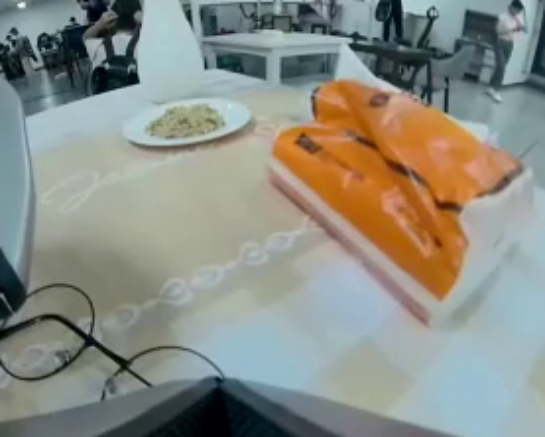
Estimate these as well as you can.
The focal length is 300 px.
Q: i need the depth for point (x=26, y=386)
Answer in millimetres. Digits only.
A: 97
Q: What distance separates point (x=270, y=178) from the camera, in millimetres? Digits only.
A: 238
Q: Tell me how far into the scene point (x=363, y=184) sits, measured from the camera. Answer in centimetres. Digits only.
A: 15.7
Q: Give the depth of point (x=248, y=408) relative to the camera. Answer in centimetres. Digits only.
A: 8.7
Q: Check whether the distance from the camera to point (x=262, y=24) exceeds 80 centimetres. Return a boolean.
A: true
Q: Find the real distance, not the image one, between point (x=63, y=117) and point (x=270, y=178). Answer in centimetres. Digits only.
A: 41.6
